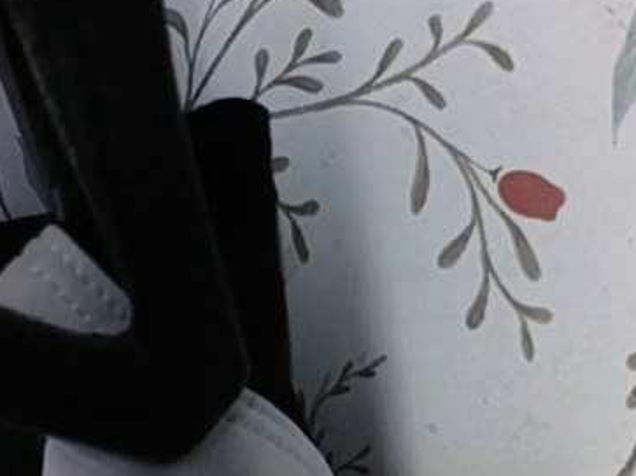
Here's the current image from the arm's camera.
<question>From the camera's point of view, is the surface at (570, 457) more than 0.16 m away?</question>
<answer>no</answer>
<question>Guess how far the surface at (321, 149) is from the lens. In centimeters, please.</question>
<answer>10.3 cm</answer>
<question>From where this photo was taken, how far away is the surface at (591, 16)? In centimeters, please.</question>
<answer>8.5 cm</answer>
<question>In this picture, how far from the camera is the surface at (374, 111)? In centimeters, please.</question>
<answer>9.9 cm</answer>
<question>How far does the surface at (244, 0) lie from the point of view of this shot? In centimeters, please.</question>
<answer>11.1 cm</answer>
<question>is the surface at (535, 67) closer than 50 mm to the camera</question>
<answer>no</answer>
